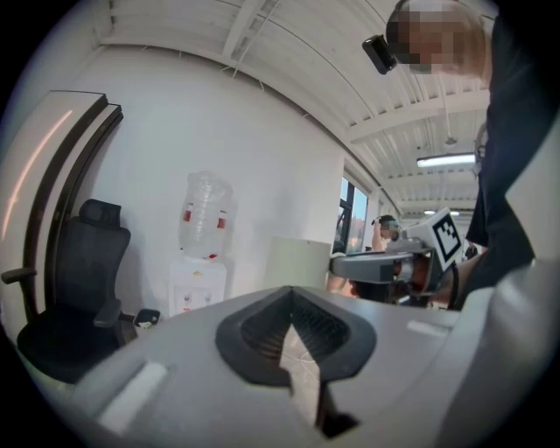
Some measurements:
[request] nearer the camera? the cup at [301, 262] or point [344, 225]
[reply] cup at [301, 262]
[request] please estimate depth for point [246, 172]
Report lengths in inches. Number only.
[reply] 44.3
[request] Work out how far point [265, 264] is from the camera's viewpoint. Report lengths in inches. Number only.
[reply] 49.1
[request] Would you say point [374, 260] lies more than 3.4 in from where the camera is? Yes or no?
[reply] yes
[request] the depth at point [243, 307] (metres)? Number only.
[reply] 0.073
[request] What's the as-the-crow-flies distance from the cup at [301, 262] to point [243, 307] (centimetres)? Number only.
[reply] 8.4
